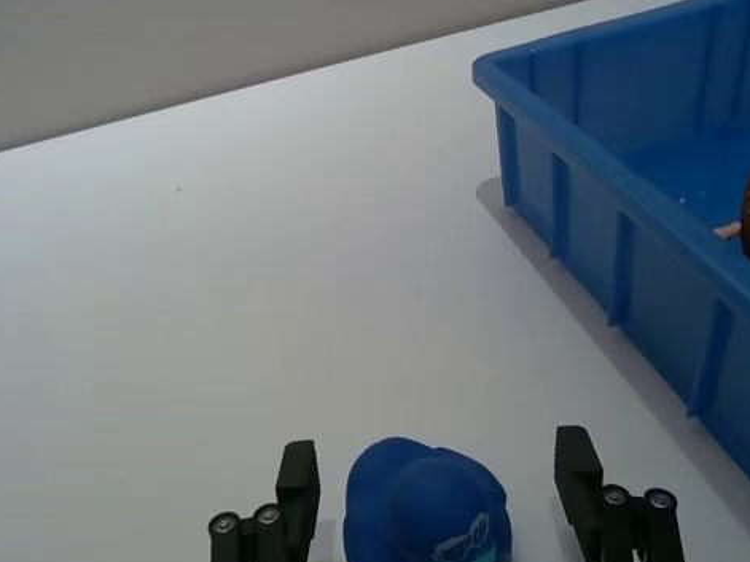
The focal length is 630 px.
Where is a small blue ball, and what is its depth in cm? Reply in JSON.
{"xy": [425, 513], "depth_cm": 13.8}
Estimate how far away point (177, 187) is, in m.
0.337
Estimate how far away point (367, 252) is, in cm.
27.3
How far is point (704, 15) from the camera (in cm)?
28.0
